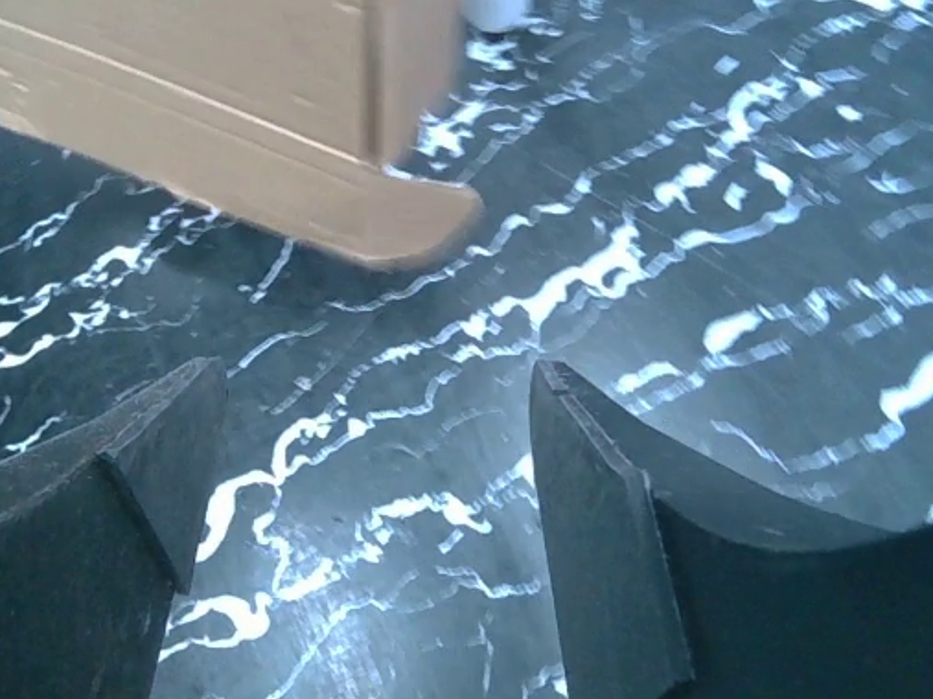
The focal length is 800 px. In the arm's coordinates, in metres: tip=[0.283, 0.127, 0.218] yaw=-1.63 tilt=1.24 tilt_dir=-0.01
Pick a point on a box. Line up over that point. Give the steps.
Box: pixel (214, 41)
Where the gripper would land: (454, 494)
Offset right in the image ~ -0.060 m
Offset up in the image ~ 0.123 m
Image right, in the arm's axes = (cos(yaw), sin(yaw)) = (cos(-1.63), sin(-1.63)) = (-0.059, -0.998)
Image up, in the arm's axes = (-sin(yaw), cos(yaw)) = (0.998, -0.059)
Move = offset right * image right + offset up * image up = -0.060 * (-0.059, -0.998) + 0.123 * (0.998, -0.059) = (0.126, 0.053) m
New position = tip + move = (0.283, 0.127) + (0.126, 0.053) = (0.409, 0.180) m
Length of the move = sqrt(0.126**2 + 0.053**2) = 0.137 m
Lined up to begin with (within 0.02 m)? 0.137 >= 0.02, so no
